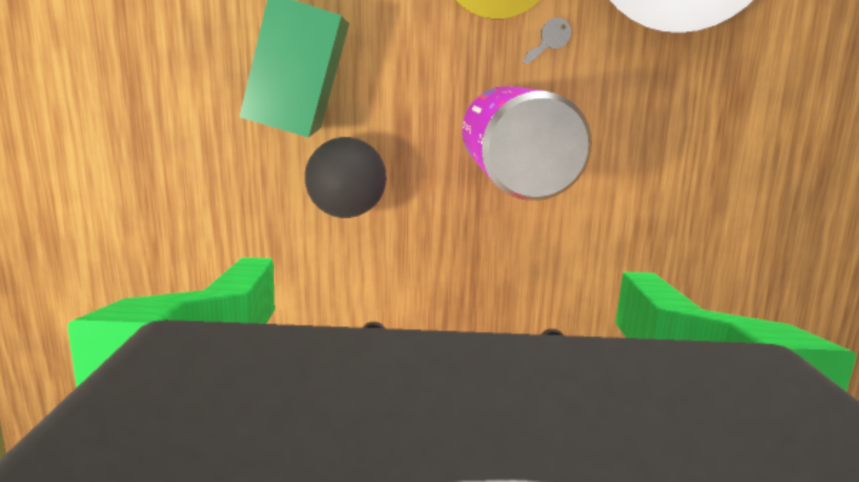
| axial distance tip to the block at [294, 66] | 229 millimeters |
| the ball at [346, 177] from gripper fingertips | 234 millimeters |
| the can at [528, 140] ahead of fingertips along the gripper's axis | 186 millimeters |
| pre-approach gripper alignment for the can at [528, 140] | right 64 millimeters / up 16 millimeters |
